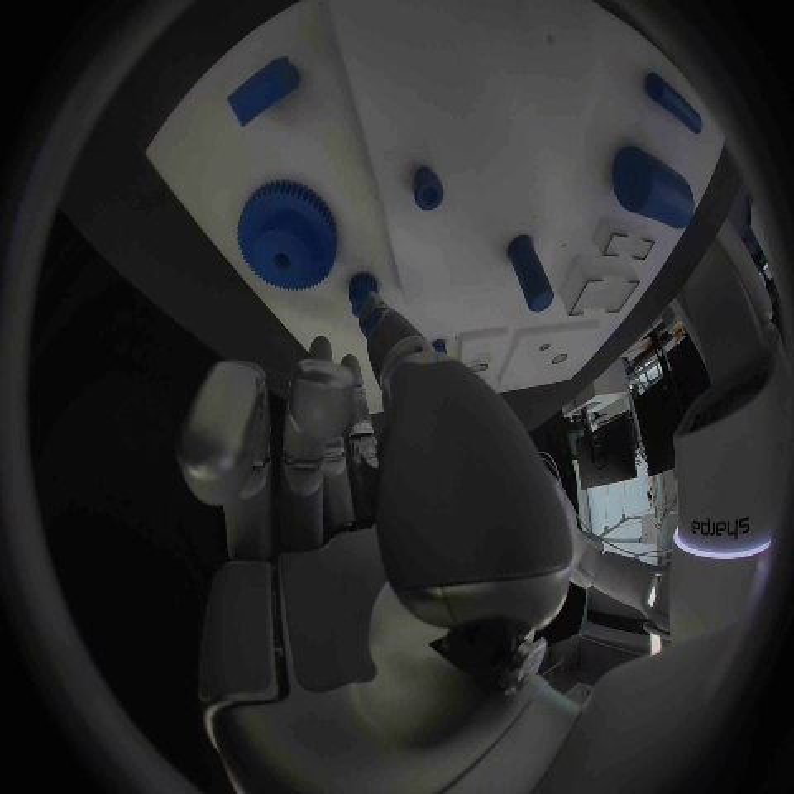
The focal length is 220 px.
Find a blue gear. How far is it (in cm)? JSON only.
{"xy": [283, 232], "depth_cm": 9.6}
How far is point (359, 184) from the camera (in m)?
0.097
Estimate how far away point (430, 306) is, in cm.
18.6
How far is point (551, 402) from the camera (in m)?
0.442
